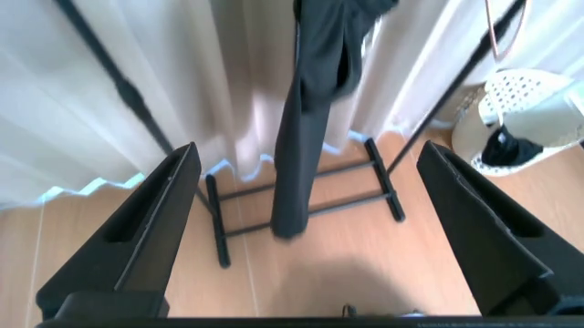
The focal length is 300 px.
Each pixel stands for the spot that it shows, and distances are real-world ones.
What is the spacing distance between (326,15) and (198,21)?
0.445 metres

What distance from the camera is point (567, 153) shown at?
56.25 inches

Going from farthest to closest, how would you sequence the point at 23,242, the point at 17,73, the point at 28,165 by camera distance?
the point at 23,242 > the point at 28,165 > the point at 17,73

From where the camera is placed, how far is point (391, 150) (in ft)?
4.677

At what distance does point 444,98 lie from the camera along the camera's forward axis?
0.812 m

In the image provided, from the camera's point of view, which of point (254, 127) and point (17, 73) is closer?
point (17, 73)

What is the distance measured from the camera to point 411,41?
34.95 inches

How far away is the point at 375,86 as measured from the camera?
1.115m

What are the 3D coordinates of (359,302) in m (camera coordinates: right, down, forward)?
(0.272, 0.528, 1.130)

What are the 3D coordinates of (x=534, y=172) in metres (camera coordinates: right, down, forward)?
(1.148, 0.039, 1.380)

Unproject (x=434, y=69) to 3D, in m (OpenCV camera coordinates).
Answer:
(0.539, -0.350, 1.093)

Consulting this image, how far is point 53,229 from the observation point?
1.247m

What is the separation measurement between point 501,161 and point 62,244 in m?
1.751

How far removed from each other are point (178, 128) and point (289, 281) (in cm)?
70.8

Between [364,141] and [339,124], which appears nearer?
[339,124]

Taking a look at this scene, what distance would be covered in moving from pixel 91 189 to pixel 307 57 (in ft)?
4.410

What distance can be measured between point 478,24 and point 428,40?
0.183m

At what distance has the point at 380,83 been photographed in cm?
108.7

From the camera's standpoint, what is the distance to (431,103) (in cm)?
123.9

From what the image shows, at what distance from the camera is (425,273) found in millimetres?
1179

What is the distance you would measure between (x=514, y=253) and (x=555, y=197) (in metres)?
1.631

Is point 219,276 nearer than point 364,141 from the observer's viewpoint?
Yes

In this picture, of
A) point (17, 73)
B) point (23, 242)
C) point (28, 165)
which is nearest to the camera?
point (17, 73)
